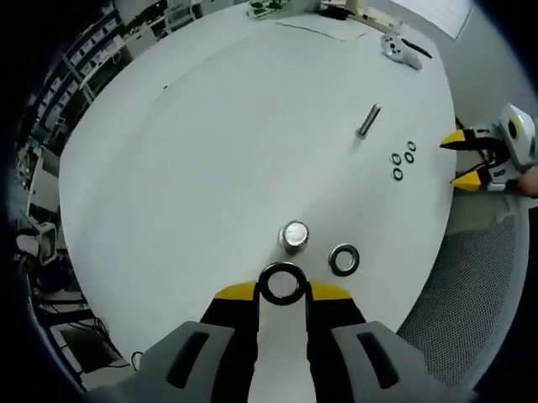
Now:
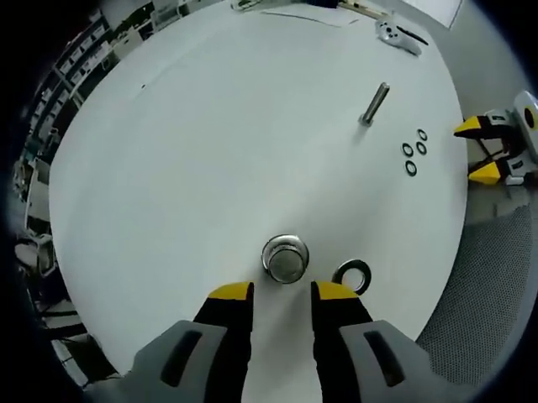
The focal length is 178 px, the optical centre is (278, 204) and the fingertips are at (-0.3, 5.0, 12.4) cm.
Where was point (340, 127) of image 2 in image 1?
[339, 139]
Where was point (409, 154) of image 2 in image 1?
[397, 162]
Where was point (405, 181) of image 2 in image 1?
[392, 185]
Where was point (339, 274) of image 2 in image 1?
[333, 256]
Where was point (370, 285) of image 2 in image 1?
[358, 267]
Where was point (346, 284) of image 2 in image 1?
[338, 266]
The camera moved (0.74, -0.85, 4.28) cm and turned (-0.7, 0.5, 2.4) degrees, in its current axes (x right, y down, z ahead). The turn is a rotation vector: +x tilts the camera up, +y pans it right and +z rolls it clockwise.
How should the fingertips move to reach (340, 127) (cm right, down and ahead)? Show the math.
In image 1: (339, 139)
Lens distortion: too large to triangulate
Estimated depth ~ 17.4 cm
Right of the camera ~ 6.8 cm
Down from the camera ~ -8.5 cm
Offset = (right, down, depth) - fingertips = (6.8, -8.5, 17.4) - (-0.3, 5.0, 12.4) = (7.1, -13.5, 5.0) cm
If I closed now, would that point be between the fingertips? no
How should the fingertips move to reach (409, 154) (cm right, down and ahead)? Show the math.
In image 1: (397, 162)
Lens distortion: too large to triangulate
Estimated depth ~ 16.6 cm
Right of the camera ~ 15.8 cm
Down from the camera ~ -6.1 cm
Offset = (right, down, depth) - fingertips = (15.8, -6.1, 16.6) - (-0.3, 5.0, 12.4) = (16.1, -11.1, 4.2) cm
If I closed now, would that point be between the fingertips? no
